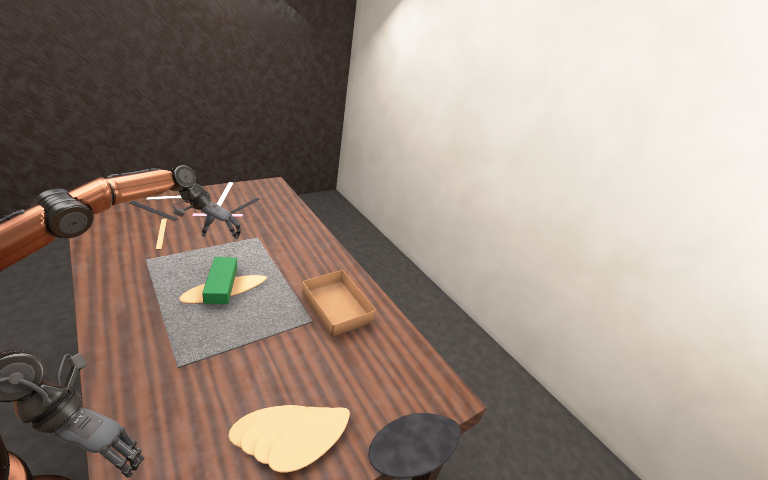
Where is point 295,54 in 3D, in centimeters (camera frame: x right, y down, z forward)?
(-65.7, -137.8, 291.4)

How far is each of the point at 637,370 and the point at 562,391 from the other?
18.19 inches

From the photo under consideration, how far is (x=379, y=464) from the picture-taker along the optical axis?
3.219 ft

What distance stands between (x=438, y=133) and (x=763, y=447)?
2.095 meters

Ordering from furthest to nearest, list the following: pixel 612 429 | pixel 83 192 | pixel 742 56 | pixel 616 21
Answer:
pixel 612 429 > pixel 616 21 > pixel 742 56 > pixel 83 192

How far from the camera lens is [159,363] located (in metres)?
1.120

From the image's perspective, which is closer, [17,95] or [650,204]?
[650,204]

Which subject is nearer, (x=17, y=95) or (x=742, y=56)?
(x=742, y=56)

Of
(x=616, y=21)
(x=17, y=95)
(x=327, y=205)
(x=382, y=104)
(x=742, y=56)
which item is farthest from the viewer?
(x=327, y=205)

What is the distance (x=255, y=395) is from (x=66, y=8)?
7.824 feet

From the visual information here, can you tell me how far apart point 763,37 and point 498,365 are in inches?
72.03

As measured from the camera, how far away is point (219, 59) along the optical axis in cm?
265.2

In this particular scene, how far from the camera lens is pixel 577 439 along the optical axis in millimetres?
1999

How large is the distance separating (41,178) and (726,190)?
3.535m

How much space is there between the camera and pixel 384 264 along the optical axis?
116.19 inches

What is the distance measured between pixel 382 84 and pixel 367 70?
22.6cm

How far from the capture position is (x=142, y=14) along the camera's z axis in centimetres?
230.1

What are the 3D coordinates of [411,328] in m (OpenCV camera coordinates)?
(0.098, 0.315, 1.397)

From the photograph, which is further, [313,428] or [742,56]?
[742,56]

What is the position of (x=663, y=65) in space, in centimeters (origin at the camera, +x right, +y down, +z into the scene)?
(105.3, -65.8, 147.9)

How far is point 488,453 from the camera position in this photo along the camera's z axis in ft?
6.101

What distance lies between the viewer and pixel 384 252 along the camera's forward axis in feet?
10.105

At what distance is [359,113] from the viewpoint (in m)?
3.228
